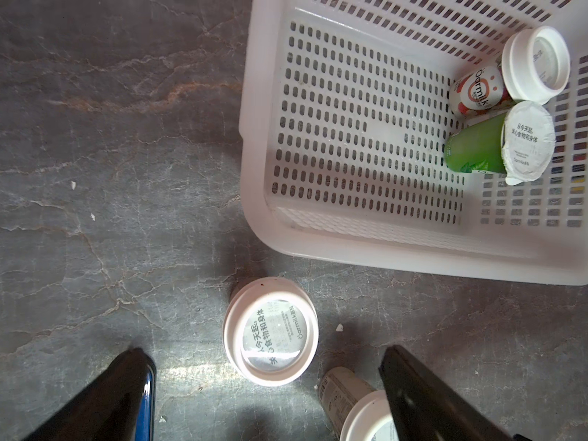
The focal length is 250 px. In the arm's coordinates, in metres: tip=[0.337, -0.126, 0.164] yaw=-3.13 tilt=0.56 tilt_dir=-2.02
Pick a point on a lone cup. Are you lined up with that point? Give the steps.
Lone cup: pixel (270, 331)
Where the gripper would land: (233, 298)
Error right in the picture ≈ 0.028 m
Error up in the picture ≈ -0.025 m
Picture right, in the arm's axes = (cos(yaw), sin(yaw)) = (cos(-3.13), sin(-3.13)) = (-1.000, -0.012)
Picture up, in the arm's axes = (-sin(yaw), cos(yaw)) = (0.012, -1.000)
Move = error right · picture right + error up · picture up = 0.028 · (-1.000, -0.012) + (-0.025) · (0.012, -1.000) = (-0.028, 0.025) m
Goal = tip + move = (0.337, -0.126) + (-0.028, 0.025) = (0.309, -0.101) m
Length of the move = √((-0.028)² + 0.025²) = 0.038 m
Lined up (within 0.02 m)? 0.038 ≥ 0.02, so no
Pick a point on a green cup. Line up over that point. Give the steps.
Green cup: pixel (525, 142)
Where the gripper would land: (233, 298)
Error right in the picture ≈ 0.296 m
Error up in the picture ≈ 0.128 m
Picture right, in the arm's axes = (cos(yaw), sin(yaw)) = (cos(-3.13), sin(-3.13)) = (-1.000, -0.012)
Picture up, in the arm's axes = (-sin(yaw), cos(yaw)) = (0.012, -1.000)
Move = error right · picture right + error up · picture up = 0.296 · (-1.000, -0.012) + 0.128 · (0.012, -1.000) = (-0.294, -0.132) m
Goal = tip + move = (0.337, -0.126) + (-0.294, -0.132) = (0.043, -0.258) m
Length of the move = √((-0.294)² + (-0.132)²) = 0.322 m
Lined up to begin with (within 0.02 m)? 0.322 ≥ 0.02, so no
